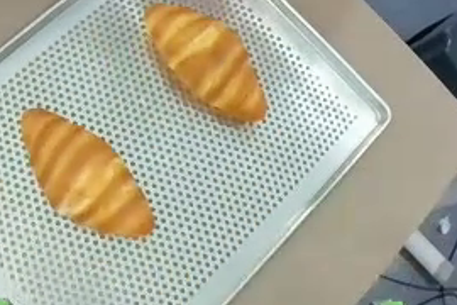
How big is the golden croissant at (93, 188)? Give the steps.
Actual span ≈ 14.5 cm
Edge pixels: (22, 117), (142, 237)
Span in pixels = √((142 − 22)² + (237 − 117)²) = 170 px
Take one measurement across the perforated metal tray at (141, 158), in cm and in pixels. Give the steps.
Actual span ≈ 30.9 cm
Edge pixels: (18, 35), (255, 272)
Span in pixels = √((255 − 18)² + (272 − 35)²) = 335 px
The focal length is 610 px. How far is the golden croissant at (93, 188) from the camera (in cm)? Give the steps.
Depth = focal length × actual span / span in pixels = 610 × 14.5 / 170 = 52.0 cm
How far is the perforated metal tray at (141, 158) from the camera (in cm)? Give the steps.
Depth = focal length × actual span / span in pixels = 610 × 30.9 / 335 = 56.3 cm
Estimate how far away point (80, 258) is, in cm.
51.9
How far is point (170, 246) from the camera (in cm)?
53.7
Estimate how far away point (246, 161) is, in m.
0.571
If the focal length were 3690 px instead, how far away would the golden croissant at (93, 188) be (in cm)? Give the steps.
Depth = focal length × actual span / span in pixels = 3690 × 14.5 / 170 = 314.7 cm
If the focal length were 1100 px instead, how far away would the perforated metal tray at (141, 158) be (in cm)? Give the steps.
Depth = focal length × actual span / span in pixels = 1100 × 30.9 / 335 = 101.5 cm
